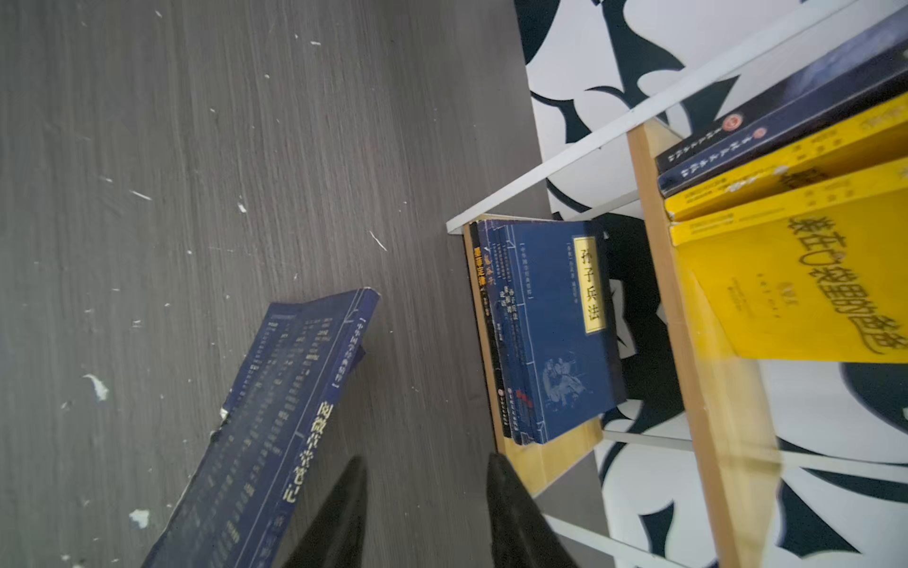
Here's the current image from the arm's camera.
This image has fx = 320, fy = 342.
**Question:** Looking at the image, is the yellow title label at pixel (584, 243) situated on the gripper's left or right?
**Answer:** right

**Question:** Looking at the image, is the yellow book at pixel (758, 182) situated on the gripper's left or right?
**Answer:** right

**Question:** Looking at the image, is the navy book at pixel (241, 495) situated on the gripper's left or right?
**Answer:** left

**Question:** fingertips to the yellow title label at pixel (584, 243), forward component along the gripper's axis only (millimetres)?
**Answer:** 249mm

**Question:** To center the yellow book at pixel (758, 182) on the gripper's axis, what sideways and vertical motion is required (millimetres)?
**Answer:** 179mm to the right / 57mm up

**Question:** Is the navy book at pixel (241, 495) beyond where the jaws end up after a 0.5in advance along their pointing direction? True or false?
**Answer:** true

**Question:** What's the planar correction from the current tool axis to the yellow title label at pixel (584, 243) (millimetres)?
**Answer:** 160mm to the right / 23mm down

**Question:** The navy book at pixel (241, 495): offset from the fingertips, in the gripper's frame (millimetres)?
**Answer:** 81mm to the left / 49mm down / 24mm forward

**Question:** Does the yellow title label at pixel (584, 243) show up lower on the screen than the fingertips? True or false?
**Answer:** false

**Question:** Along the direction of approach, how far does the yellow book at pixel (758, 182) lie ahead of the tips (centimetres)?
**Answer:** 11.5cm

